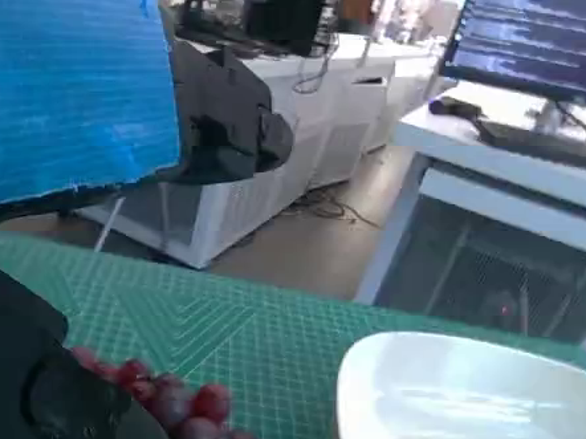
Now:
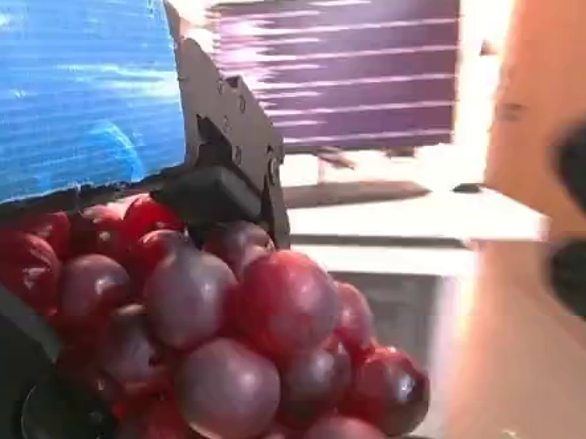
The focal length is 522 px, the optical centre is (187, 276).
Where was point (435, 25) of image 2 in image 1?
out of view
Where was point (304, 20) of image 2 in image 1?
out of view
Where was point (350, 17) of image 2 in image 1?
out of view
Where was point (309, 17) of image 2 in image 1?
out of view
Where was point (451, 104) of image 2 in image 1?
out of view
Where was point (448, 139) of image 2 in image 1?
out of view
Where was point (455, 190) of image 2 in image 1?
out of view
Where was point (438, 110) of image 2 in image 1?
out of view
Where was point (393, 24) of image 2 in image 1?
out of view
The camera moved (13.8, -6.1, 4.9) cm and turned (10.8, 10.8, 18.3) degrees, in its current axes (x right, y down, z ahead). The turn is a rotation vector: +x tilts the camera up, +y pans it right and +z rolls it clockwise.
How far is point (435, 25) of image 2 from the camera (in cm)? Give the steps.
Same point in image 1: out of view, so can't triangulate
Depth ~ 119.0 cm
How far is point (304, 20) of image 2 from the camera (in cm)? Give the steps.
Same point in image 1: out of view, so can't triangulate
Depth ~ 123.3 cm
